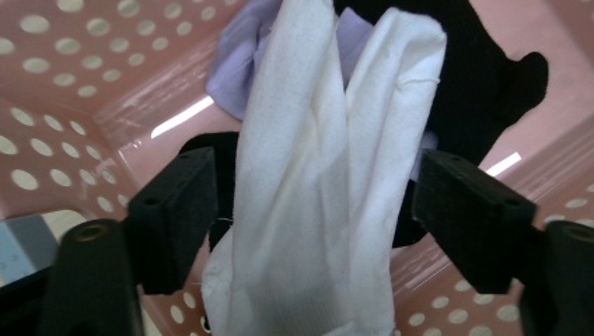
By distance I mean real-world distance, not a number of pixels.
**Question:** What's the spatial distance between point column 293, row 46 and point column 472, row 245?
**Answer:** 3.6 inches

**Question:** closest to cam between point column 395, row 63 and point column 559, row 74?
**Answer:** point column 395, row 63

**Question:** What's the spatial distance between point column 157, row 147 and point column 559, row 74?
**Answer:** 9.8 inches

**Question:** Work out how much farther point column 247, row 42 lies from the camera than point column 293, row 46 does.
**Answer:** 1.9 inches

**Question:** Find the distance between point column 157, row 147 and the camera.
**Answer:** 7.0 inches

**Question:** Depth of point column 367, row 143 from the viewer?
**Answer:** 5.4 inches

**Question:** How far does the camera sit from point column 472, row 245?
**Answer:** 3.0 inches

